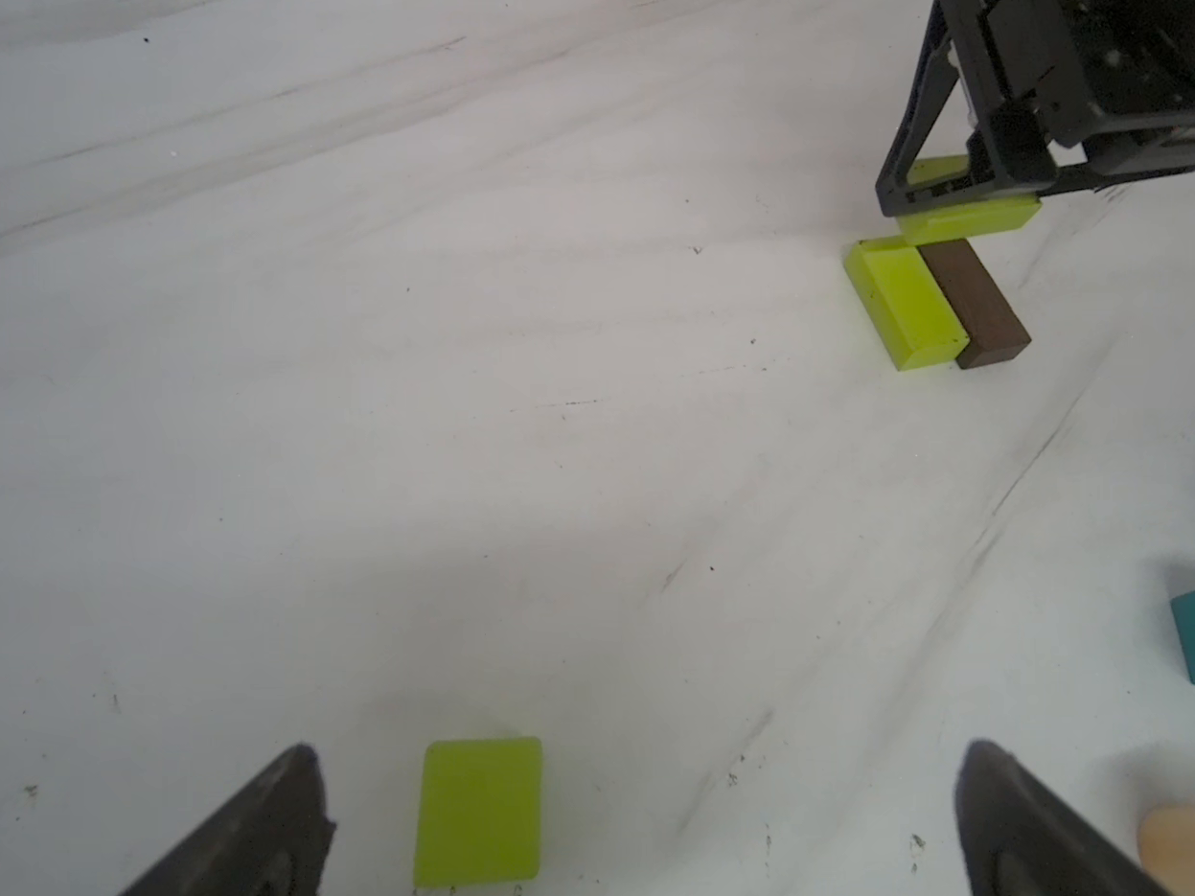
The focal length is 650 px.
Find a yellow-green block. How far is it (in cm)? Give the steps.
Location: (911, 313)
Opposite edges: (872, 239), (937, 362)
Size in the image = √((937 - 872)² + (362 - 239)²) = 139 px
Real size ≈ 6.1 cm
Depth = focal length × real size / size in the image = 650 × 6.1 / 139 = 28.5 cm
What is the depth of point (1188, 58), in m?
0.173
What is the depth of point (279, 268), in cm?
26.7
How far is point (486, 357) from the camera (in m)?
0.261
